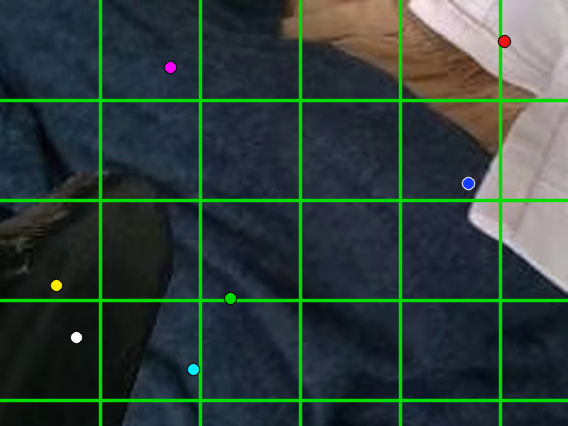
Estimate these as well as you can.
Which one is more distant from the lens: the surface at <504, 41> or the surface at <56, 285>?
the surface at <504, 41>

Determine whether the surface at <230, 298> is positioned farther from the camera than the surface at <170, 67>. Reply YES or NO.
NO

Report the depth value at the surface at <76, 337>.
7.8 cm

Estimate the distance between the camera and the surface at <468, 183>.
19.5 cm

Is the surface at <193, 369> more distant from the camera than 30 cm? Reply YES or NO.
NO

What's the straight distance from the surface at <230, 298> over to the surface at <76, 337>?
10.4 cm

